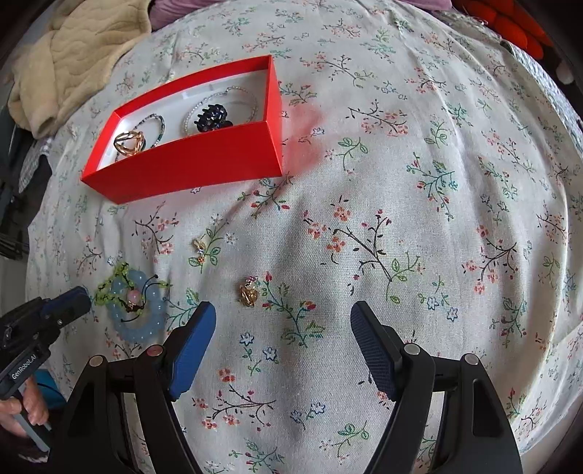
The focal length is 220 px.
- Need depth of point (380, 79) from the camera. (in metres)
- It's 0.170 m away.
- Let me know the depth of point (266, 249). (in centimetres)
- About 14.6 cm.
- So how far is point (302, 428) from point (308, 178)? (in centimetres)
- I'd say 16.6 cm.
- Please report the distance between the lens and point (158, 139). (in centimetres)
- 15.2 cm from the camera.
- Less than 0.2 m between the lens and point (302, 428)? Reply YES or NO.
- YES.
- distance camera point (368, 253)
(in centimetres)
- Looks like 13.3 cm.
